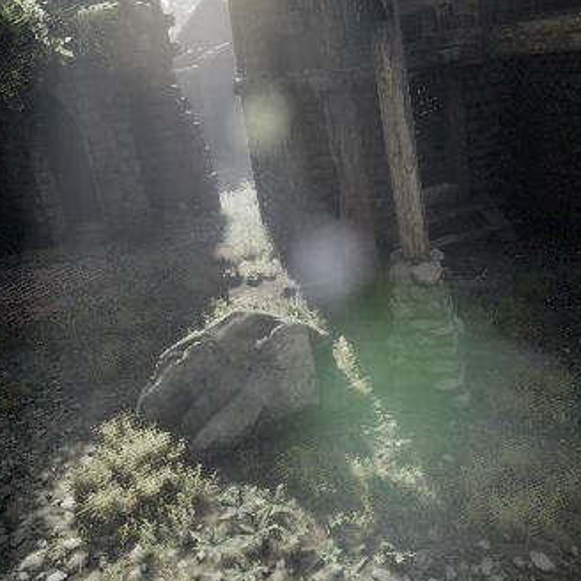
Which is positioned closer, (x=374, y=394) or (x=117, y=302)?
(x=374, y=394)

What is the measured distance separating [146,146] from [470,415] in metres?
14.1

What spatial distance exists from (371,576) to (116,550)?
7.00 ft

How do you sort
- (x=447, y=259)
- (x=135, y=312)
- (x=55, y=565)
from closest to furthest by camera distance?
1. (x=55, y=565)
2. (x=135, y=312)
3. (x=447, y=259)

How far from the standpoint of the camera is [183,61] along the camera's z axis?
27.3 meters

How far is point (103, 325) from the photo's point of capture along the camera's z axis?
9910mm

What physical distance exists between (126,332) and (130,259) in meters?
4.27

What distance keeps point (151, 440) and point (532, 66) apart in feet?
30.3

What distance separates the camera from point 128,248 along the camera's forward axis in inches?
555

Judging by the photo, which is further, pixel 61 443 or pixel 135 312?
pixel 135 312

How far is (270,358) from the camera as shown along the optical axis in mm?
6325

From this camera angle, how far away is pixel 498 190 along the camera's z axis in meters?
11.4

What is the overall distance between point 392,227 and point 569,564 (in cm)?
688

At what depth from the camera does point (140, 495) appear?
5.66 metres

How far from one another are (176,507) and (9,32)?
10399 millimetres

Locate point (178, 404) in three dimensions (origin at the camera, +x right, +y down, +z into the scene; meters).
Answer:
(-1.25, 1.20, 6.65)

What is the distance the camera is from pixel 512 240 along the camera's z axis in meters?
10.8

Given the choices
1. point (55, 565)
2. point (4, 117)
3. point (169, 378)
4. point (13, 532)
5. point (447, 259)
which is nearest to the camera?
point (55, 565)

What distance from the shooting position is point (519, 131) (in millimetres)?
11043

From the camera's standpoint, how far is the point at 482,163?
11113 mm

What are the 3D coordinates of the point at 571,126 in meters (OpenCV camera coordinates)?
(5.05, -2.97, 9.83)

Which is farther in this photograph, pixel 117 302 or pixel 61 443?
pixel 117 302

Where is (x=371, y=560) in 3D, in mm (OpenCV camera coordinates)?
(647, 2098, 5070)
